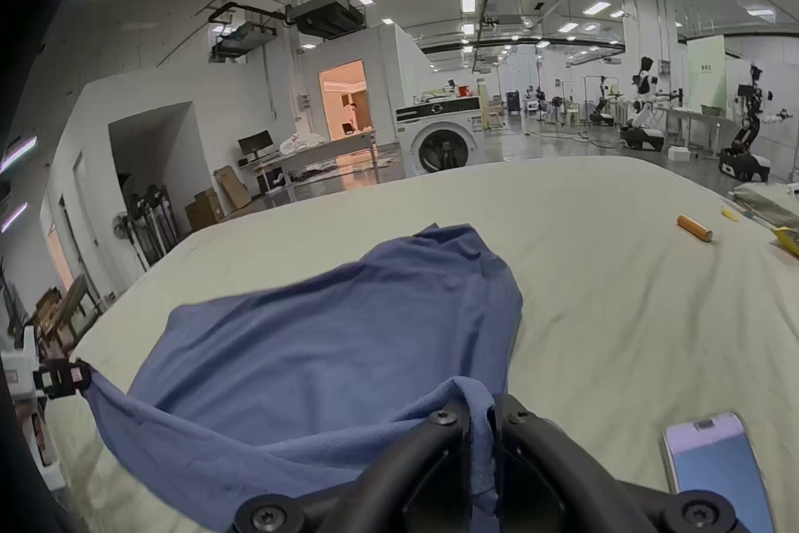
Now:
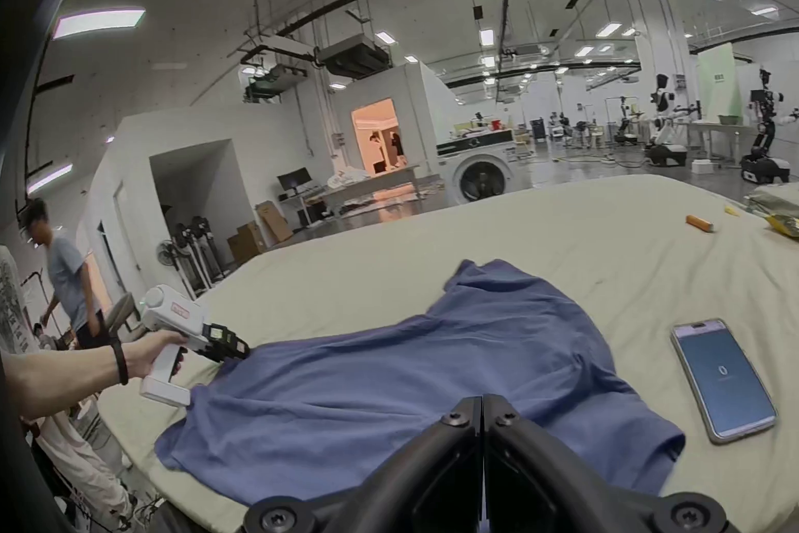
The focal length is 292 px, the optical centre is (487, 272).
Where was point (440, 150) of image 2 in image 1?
[399, 115]
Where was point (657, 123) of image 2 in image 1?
[636, 106]
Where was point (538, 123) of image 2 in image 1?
[514, 96]
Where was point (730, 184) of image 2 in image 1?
[706, 174]
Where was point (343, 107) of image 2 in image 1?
[312, 68]
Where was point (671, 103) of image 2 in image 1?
[653, 87]
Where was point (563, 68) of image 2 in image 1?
[545, 42]
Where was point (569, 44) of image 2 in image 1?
[553, 19]
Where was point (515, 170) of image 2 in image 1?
[479, 140]
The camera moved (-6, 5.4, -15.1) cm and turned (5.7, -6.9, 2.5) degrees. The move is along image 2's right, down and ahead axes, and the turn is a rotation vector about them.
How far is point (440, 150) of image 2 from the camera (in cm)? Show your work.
Match in image 1: (399, 115)
Lens distortion: too large to triangulate
Estimated depth ≈ 205.1 cm
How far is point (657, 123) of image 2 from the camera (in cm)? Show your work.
Match in image 1: (636, 106)
Lens distortion: too large to triangulate
Estimated depth ≈ 396.6 cm
